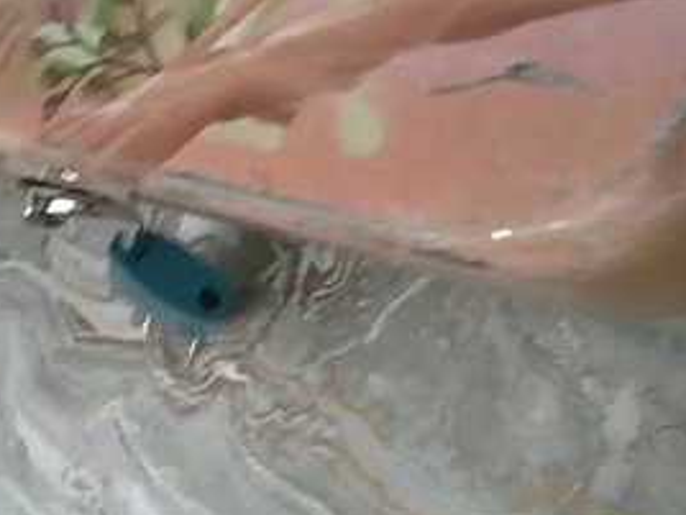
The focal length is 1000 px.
Operator: Work out how far the surface at [280, 39] is from the camera's viewpoint.
[A] 4.0 centimetres
[B] 8.3 centimetres
Robot: B
Operator: distance the surface at [328, 126] and the surface at [398, 285]
[A] 6.3 centimetres
[B] 3.8 centimetres
[C] 10.4 centimetres
Robot: C
Operator: How far off is the surface at [613, 503] from whoever took this picture?
[A] 21.5 centimetres
[B] 14.6 centimetres
[C] 31.5 centimetres
Robot: B
Operator: How far is the surface at [451, 411] from where the picture was taken?
[A] 9.8 centimetres
[B] 16.8 centimetres
Robot: B
Operator: Which one is closer up, the surface at [328, 126] or the surface at [321, 365]?
[A] the surface at [328, 126]
[B] the surface at [321, 365]
Robot: A
